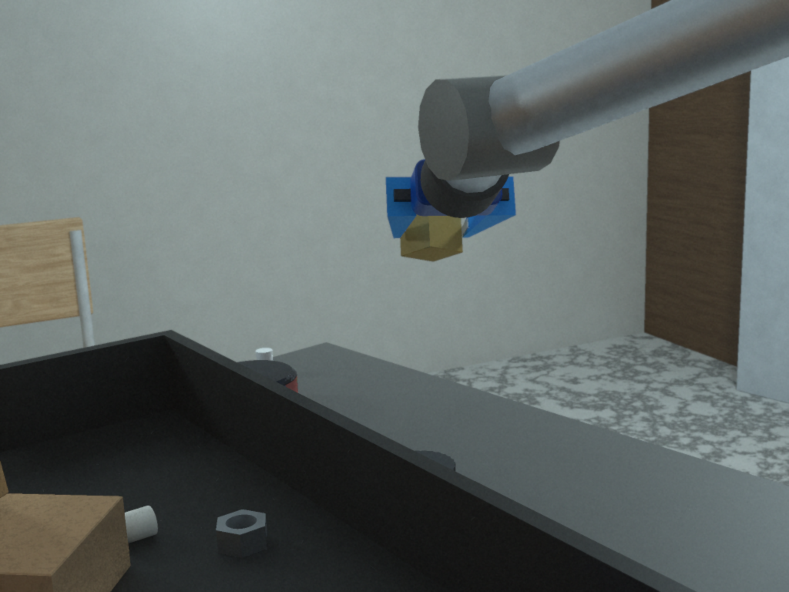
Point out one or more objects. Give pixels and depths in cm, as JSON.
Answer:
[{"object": "cube", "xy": [432, 238], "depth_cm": 95.8}]

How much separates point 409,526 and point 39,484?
0.32 m

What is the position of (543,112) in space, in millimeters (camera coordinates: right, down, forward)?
(96, -118, 644)

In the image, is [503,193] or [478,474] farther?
[503,193]

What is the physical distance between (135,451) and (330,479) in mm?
219

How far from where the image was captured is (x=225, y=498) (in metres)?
0.74

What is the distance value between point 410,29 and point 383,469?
121.75 inches

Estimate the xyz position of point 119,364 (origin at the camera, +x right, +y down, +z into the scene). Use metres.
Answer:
(-0.246, 0.062, 0.895)

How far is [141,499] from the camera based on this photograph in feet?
2.45

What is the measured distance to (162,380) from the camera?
0.92 metres

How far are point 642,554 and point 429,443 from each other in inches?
9.35

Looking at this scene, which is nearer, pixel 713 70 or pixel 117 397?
pixel 713 70

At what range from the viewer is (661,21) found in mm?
571

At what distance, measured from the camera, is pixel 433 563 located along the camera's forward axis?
2.011 ft

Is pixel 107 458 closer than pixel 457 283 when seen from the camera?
Yes

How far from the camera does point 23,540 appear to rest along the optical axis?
0.58 meters

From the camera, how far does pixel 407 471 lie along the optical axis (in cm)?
61.8

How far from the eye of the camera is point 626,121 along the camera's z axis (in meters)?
4.02
